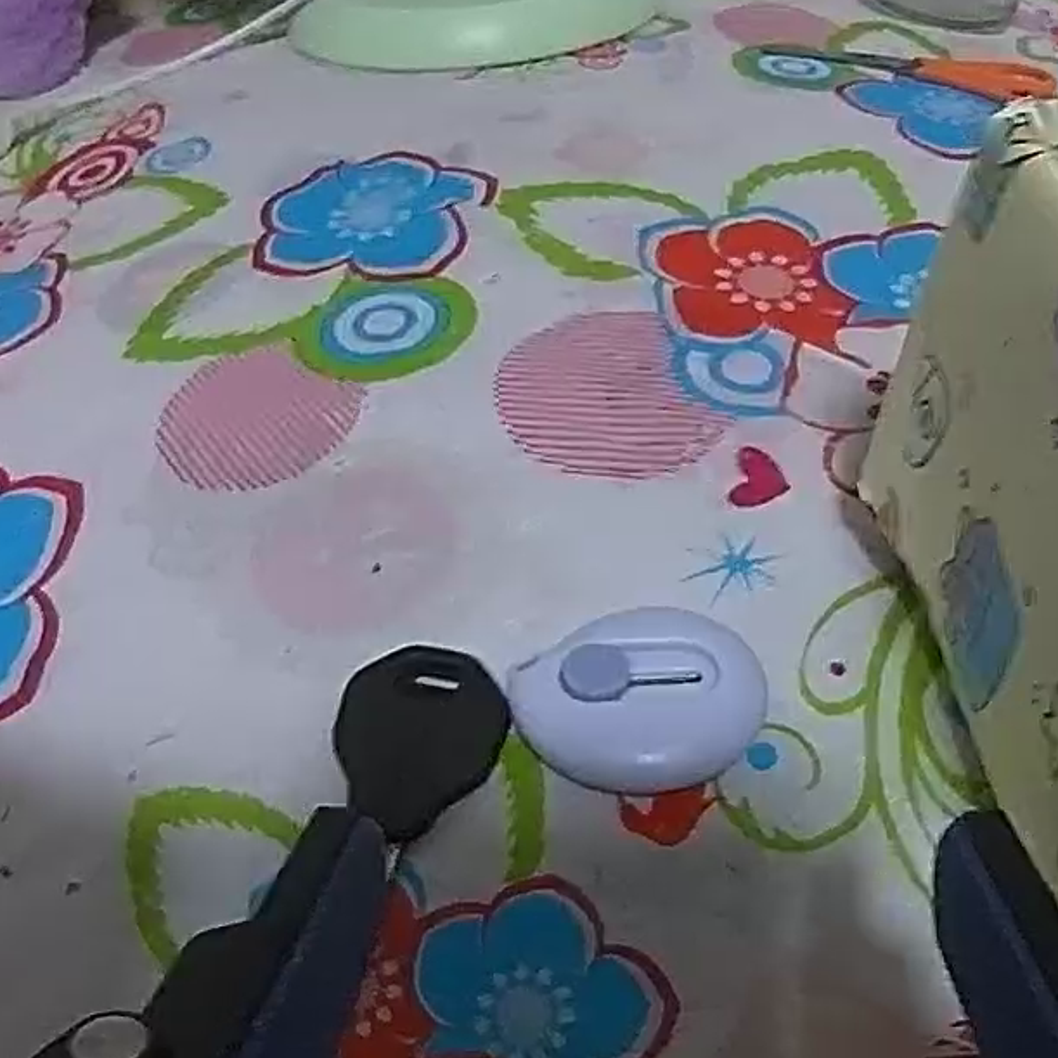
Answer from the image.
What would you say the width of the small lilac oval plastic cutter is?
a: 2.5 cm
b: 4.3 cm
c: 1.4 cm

b

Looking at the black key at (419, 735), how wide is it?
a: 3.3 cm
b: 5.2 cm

a

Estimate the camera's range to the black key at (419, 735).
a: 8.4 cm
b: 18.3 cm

b

